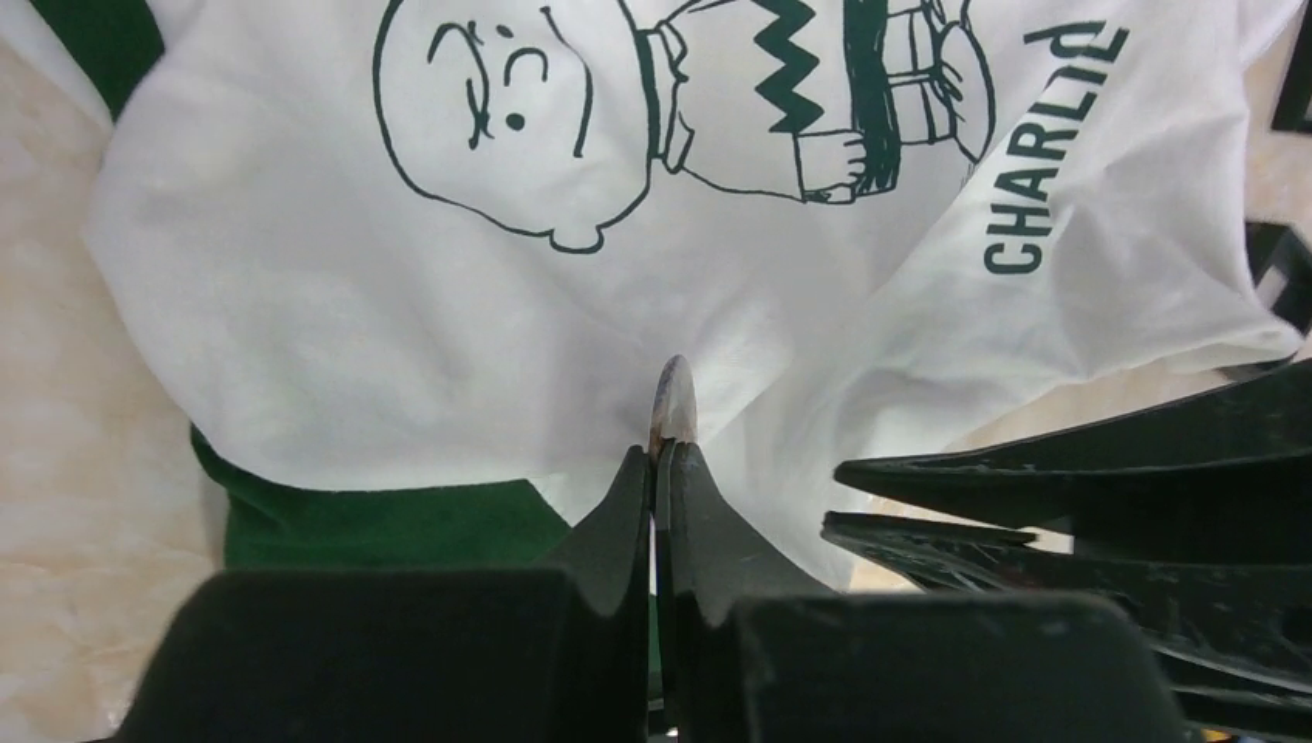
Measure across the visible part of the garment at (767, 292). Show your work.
Actual size ≈ 38.3 cm
Edge pixels: (113, 292), (1252, 292)
Size in the image = 1252 − 113 = 1139 px
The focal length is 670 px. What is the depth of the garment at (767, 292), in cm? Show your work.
Depth = focal length × actual size ÷ size in the image = 670 × 38.3 ÷ 1139 = 22.5 cm
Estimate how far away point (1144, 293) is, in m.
0.271
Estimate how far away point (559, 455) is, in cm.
24.2
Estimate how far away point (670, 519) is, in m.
0.101
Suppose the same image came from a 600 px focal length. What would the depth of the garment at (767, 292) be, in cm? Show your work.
Depth = focal length × actual size ÷ size in the image = 600 × 38.3 ÷ 1139 = 20.2 cm
